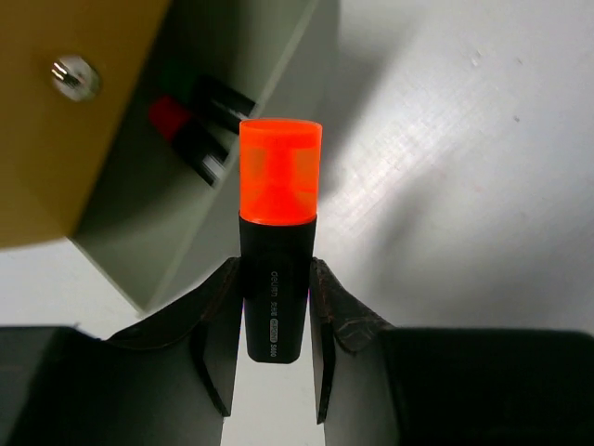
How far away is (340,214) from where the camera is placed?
0.26 m

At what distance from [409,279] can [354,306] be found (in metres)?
0.16

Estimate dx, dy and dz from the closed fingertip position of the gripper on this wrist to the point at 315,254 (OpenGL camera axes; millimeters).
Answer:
(24, -4, -123)

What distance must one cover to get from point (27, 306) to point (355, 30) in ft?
1.53

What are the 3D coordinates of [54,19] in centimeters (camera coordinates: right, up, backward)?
(-10.1, 8.9, -15.5)

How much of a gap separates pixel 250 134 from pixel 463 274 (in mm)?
179

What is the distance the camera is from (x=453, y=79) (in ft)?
0.74

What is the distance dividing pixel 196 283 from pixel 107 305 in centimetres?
19.2

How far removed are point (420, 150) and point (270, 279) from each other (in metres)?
0.16

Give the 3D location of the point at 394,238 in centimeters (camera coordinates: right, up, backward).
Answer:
(7.1, -0.8, -24.7)

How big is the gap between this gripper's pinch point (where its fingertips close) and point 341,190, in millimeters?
126

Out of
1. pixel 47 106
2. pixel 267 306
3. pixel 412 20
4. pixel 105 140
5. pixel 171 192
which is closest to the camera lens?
pixel 267 306

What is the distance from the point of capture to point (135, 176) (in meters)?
0.27

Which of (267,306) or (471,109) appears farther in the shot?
(471,109)

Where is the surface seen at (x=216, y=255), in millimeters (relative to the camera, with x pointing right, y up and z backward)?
(-47, -18, -232)

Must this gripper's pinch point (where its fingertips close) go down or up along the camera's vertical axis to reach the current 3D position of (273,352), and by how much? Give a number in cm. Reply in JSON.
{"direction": "down", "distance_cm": 3.4}

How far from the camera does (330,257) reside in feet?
0.88

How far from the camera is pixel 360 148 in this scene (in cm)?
25.3

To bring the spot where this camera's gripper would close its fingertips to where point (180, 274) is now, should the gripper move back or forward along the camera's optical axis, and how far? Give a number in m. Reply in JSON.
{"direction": "forward", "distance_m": 0.058}

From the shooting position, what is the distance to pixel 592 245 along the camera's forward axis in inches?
7.95

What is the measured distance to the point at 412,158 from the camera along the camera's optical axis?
0.784ft

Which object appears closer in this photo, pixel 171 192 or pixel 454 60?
pixel 454 60

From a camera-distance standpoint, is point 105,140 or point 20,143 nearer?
point 20,143

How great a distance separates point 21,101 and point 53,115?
15 millimetres

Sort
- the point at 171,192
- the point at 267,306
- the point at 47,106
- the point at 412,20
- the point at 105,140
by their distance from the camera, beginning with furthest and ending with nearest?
the point at 171,192
the point at 412,20
the point at 105,140
the point at 47,106
the point at 267,306

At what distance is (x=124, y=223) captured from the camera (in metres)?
0.26

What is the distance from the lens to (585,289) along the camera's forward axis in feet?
0.67
